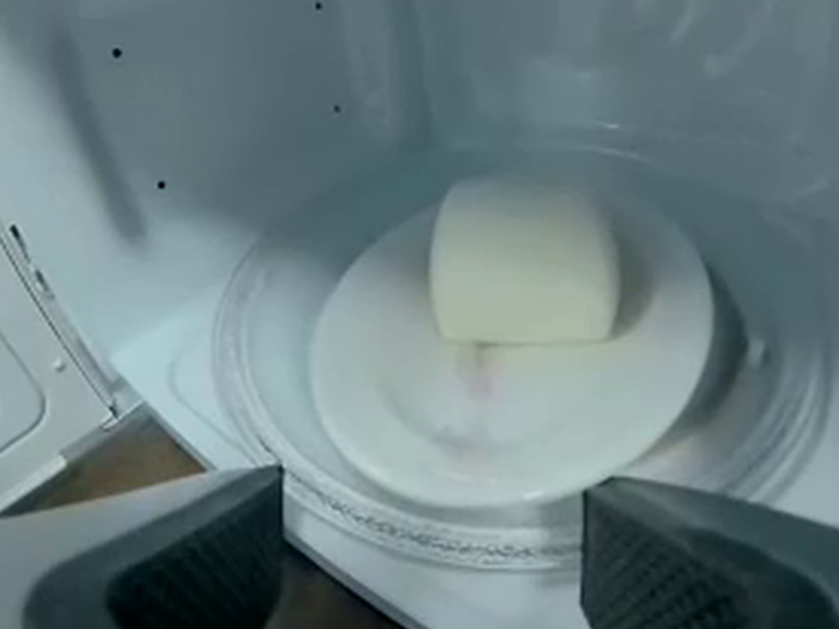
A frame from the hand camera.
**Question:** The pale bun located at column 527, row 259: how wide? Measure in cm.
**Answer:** 5.8 cm

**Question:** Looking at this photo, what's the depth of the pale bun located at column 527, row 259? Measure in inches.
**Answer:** 5.4 in

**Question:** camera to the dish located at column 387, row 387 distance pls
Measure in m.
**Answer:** 0.147 m

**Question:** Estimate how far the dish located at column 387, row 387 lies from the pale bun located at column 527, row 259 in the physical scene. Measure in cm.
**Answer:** 6.1 cm

